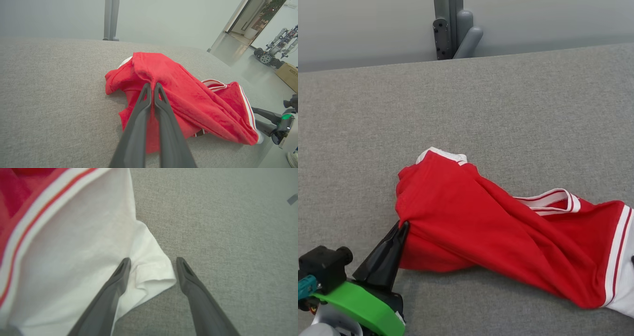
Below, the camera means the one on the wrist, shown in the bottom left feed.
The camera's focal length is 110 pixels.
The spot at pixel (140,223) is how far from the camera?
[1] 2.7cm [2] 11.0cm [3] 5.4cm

[2]

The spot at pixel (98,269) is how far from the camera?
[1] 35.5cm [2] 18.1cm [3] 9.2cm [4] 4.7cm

[3]

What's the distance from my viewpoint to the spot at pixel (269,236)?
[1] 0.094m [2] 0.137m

[2]

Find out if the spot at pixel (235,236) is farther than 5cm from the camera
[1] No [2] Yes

[2]

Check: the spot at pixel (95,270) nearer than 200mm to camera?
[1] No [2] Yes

[2]

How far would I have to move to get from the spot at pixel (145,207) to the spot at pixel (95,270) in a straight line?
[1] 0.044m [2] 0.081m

[2]

